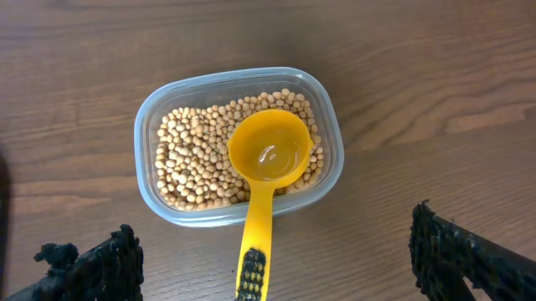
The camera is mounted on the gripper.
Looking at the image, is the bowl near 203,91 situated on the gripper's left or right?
left
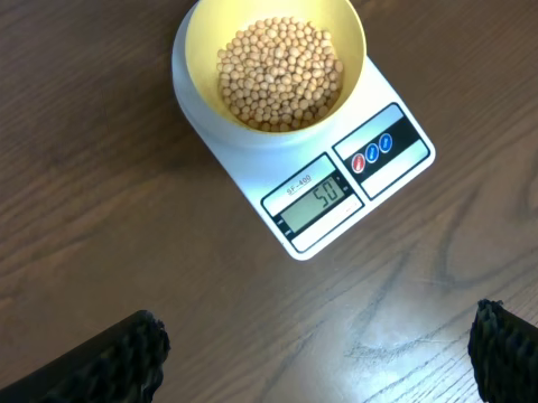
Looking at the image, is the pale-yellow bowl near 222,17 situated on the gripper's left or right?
left
